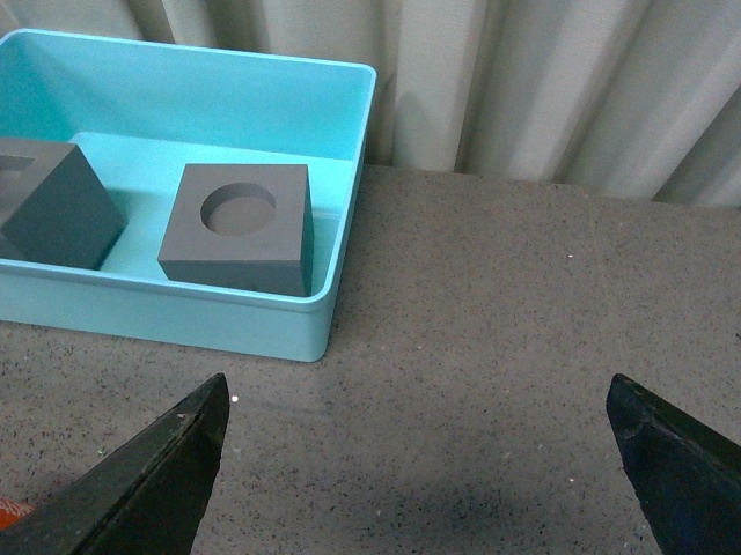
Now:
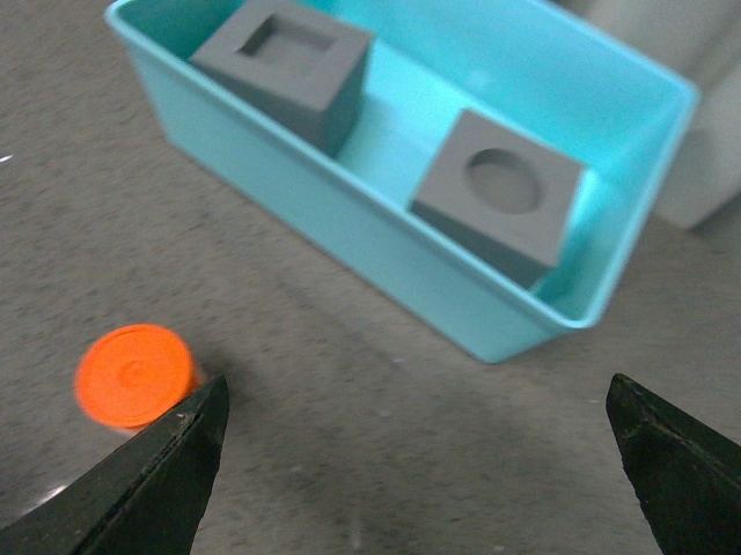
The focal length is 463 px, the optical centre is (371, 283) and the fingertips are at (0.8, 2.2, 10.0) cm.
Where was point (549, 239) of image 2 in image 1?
[290, 238]
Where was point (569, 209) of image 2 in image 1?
[304, 205]
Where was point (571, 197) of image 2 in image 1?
[303, 194]
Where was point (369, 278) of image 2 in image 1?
[180, 342]
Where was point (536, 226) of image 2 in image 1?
[275, 233]
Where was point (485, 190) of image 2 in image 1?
[230, 223]
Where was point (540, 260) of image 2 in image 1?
[286, 259]
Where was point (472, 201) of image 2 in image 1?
[213, 240]
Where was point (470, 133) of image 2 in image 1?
[197, 184]
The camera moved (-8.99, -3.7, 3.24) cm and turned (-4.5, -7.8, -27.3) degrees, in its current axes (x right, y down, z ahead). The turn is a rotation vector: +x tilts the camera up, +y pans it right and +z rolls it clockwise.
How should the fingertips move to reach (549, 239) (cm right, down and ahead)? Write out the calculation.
Same point in image 1: (290, 238)
Lens distortion: small
With the camera's turn undone = (290, 238) rotated by (4.5, 7.8, 27.3) degrees = (389, 185)
Parallax in x = 389 − 549 = -160 px
Pixels from centre = 389 − 371 = 18 px
Depth = (focal length × move right − pixels from centre × move ahead) ÷ parallax = (463 × (-8.99) − 18 × 3.24) ÷ (-160) = (-4162.37 − 58.32) ÷ (-160) = -4220.69 ÷ (-160) = 26.4 cm
Right of the camera = (x − centre x) × depth ÷ focal length = (549 − 371) × 26.4 ÷ 463 = 10.1 cm
Down from the camera = (y − centre y) × depth ÷ focal length = (239 − 283) × 26.4 ÷ 463 = -2.5 cm
Offset = (right, down, depth) − fingertips = (10.1, -2.5, 26.4) − (0.8, 2.2, 10.0) = (9.3, -4.7, 16.4) cm
Between the fingers? no
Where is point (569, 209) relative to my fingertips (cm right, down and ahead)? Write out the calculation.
Same point in image 1: (304, 205)
Lens distortion: small
With the camera's turn undone = (304, 205) rotated by (4.5, 7.8, 27.3) degrees = (417, 161)
Parallax in x = 417 − 569 = -152 px
Pixels from centre = 417 − 371 = 46 px
Depth = (focal length × move right − pixels from centre × move ahead) ÷ parallax = (463 × (-8.99) − 46 × 3.24) ÷ (-152) = (-4162.37 − 149.04) ÷ (-152) = -4311.41 ÷ (-152) = 28.4 cm
Right of the camera = (x − centre x) × depth ÷ focal length = (569 − 371) × 28.4 ÷ 463 = 12.1 cm
Down from the camera = (y − centre y) × depth ÷ focal length = (209 − 283) × 28.4 ÷ 463 = -4.5 cm
Offset = (right, down, depth) − fingertips = (12.1, -4.5, 28.4) − (0.8, 2.2, 10.0) = (11.3, -6.7, 18.4) cm
Between the fingers? no
